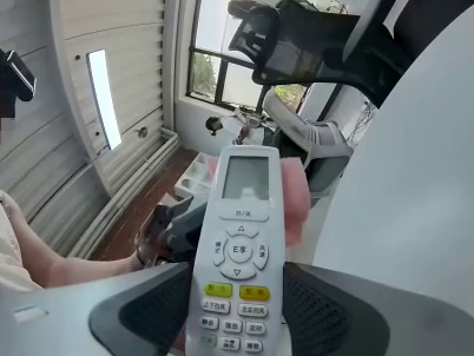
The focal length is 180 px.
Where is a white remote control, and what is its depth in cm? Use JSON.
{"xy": [234, 323], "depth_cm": 7.5}
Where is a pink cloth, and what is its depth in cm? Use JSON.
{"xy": [294, 173], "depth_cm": 14.4}
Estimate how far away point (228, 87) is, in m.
3.117
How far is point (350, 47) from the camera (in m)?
0.304
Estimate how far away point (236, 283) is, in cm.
8.6
